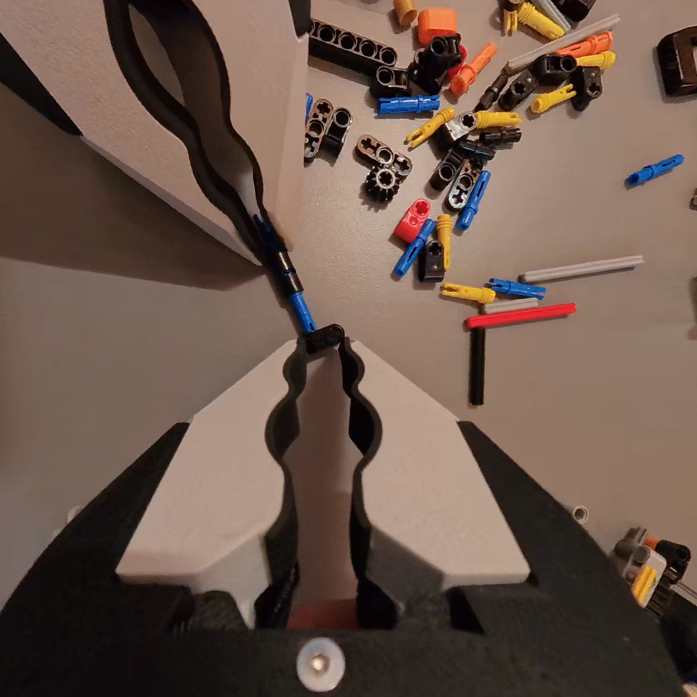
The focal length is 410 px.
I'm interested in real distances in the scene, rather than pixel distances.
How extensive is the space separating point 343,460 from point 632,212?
0.165 metres

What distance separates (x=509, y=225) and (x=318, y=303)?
87 mm

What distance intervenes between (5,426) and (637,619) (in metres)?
0.177

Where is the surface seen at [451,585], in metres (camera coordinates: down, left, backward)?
(0.037, -0.015, -0.061)

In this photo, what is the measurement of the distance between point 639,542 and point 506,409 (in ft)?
0.260

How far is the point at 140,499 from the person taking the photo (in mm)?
71

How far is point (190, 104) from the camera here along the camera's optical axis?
0.157 m

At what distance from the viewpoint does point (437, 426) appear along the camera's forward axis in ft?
0.306

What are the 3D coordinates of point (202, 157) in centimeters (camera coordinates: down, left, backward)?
(-5.5, 4.3, -12.2)

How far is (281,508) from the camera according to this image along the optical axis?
7.1 centimetres

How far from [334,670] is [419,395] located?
0.065m

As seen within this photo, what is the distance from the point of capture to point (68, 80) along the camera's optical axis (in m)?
0.097

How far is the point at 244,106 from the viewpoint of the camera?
0.356 ft

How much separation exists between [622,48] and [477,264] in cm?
11.6

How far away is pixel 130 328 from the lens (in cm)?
14.4

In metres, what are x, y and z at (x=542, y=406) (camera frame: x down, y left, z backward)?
(0.026, -0.081, -0.176)

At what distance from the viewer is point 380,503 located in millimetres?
73

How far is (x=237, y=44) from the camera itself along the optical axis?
0.326 feet
